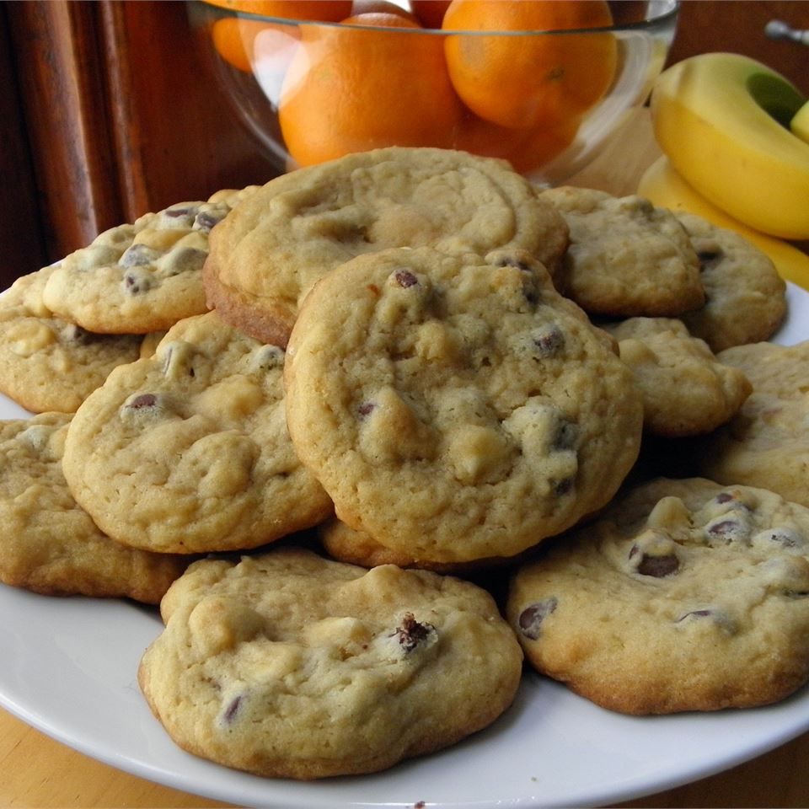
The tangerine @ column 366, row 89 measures 2in across.
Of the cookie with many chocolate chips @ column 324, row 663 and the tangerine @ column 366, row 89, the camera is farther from the tangerine.
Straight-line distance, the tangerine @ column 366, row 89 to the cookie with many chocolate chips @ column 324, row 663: 10in.
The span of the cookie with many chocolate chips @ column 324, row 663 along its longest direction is 3in.
